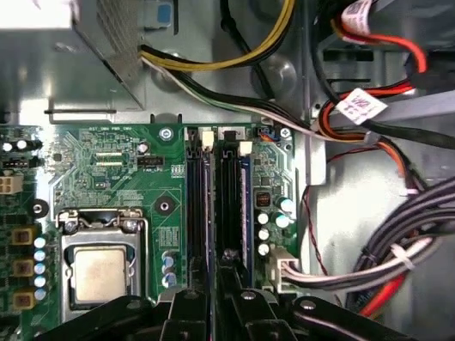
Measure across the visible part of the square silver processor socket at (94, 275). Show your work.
Physical span: about 3.2 cm
Edges: (72, 276), (127, 274)
Span in pixels = sqrt((127 - 72)^2 + (276 - 274)^2) = 55 px
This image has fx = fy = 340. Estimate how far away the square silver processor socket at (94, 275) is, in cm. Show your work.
Distance = focal length * physical span / span in pixels = 340 * 3.2 / 55 = 19.8 cm
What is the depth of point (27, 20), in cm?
6.4
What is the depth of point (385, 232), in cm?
16.3
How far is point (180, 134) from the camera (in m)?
0.207
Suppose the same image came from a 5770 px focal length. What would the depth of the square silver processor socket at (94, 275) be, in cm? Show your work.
Distance = focal length * physical span / span in pixels = 5770 * 3.2 / 55 = 335.7 cm
